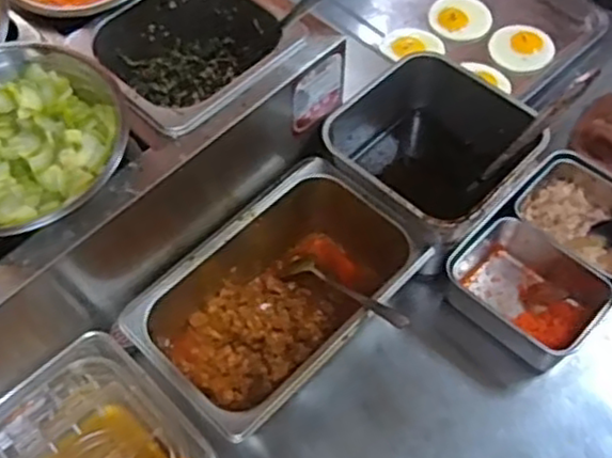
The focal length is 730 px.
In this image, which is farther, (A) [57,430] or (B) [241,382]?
(B) [241,382]

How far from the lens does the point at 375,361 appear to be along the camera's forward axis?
722 millimetres

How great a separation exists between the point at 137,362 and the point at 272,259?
0.194 m

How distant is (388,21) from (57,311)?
650mm

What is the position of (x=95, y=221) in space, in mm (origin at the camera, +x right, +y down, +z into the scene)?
(-163, -6, 562)

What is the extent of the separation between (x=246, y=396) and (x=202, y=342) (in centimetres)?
7.3

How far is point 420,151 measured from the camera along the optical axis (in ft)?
2.739

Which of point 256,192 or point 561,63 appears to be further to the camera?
point 561,63

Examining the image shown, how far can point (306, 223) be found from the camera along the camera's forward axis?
0.761 m

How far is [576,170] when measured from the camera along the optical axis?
0.791 metres

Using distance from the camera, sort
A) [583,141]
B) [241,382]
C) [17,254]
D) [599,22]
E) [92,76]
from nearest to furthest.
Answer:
[17,254]
[92,76]
[241,382]
[583,141]
[599,22]

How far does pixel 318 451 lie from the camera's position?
0.666 meters

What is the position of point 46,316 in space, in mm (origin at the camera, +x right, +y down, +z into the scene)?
(-227, 77, 634)

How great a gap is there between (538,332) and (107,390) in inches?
16.28

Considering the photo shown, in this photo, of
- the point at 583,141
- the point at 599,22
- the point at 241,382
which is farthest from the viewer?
the point at 599,22

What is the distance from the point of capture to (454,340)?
0.788 metres

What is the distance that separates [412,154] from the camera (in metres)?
0.841

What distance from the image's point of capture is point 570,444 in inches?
26.52

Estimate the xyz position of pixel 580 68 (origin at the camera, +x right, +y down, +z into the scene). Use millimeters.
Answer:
(359, -210, 954)

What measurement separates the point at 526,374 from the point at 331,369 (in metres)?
0.196

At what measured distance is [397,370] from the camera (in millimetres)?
719

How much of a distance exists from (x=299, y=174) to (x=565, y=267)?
28.5cm

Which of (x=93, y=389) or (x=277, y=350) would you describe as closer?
(x=93, y=389)
